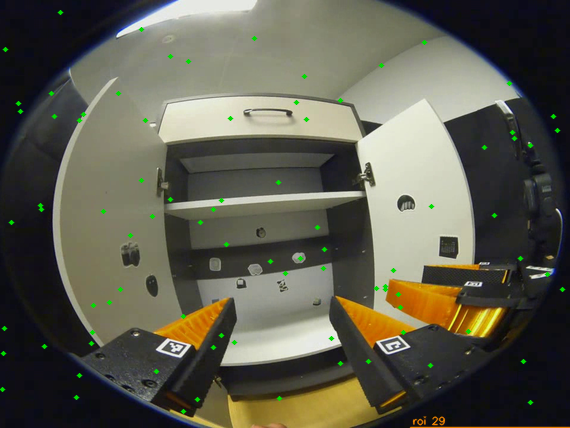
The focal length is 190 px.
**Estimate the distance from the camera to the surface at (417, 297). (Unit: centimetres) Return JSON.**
{"answer_cm": 10.4}

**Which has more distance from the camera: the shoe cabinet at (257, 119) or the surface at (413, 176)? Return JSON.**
{"answer": "shoe cabinet at (257, 119)"}

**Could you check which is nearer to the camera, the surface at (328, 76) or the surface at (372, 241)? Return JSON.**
{"answer": "surface at (372, 241)"}

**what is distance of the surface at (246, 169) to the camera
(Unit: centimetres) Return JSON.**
{"answer_cm": 63.8}

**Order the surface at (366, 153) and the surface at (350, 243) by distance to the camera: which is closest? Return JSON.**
{"answer": "surface at (366, 153)"}

